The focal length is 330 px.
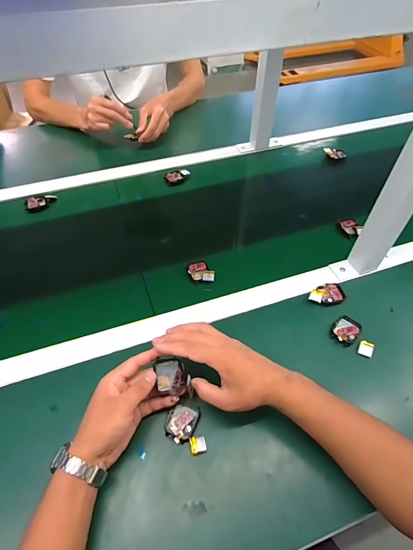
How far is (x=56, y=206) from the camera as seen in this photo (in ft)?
2.341

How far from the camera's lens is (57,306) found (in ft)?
2.544

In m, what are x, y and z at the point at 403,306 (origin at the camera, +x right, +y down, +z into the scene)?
(0.318, 0.051, 0.531)

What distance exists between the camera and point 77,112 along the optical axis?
2.764 ft

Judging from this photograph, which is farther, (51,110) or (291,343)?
(51,110)

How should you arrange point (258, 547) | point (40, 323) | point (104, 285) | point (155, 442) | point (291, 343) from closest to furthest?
1. point (258, 547)
2. point (155, 442)
3. point (291, 343)
4. point (40, 323)
5. point (104, 285)

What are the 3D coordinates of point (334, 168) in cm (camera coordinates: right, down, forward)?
(32.6, -27.2, 83.8)

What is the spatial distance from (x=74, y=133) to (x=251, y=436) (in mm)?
873

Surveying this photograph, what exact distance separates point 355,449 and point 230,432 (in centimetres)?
15.0

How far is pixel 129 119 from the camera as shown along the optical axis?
0.810 metres

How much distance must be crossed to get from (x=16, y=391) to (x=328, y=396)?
409 millimetres

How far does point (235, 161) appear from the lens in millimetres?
874

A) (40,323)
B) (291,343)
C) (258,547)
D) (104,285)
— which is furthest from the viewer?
(104,285)

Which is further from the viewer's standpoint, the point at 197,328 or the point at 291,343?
the point at 291,343

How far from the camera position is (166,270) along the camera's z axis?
1.928 feet

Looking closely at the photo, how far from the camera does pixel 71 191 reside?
726 mm

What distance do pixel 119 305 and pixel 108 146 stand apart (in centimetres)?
41.9

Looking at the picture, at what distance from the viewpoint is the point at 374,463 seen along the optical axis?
1.133ft

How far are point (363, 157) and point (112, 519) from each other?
839 millimetres

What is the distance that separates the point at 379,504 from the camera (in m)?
0.355

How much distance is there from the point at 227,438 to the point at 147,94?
39.06 inches

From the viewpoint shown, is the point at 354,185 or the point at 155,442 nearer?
the point at 155,442

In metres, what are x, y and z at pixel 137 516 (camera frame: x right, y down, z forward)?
(-0.079, 0.273, 0.372)
